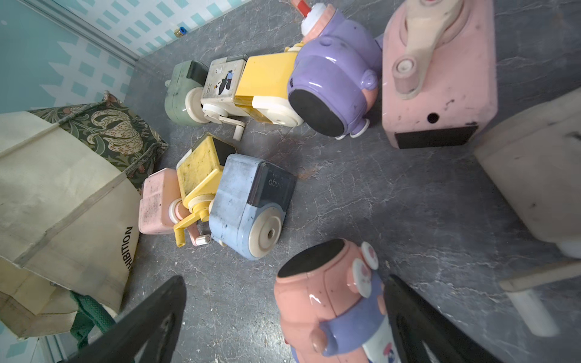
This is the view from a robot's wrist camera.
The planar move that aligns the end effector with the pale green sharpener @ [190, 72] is 14.8 cm left and 8.3 cm up.
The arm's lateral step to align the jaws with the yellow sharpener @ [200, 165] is 10.9 cm left.
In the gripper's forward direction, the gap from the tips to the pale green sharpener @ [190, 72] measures 28.0 cm.
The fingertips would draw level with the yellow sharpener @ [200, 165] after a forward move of 17.1 cm.
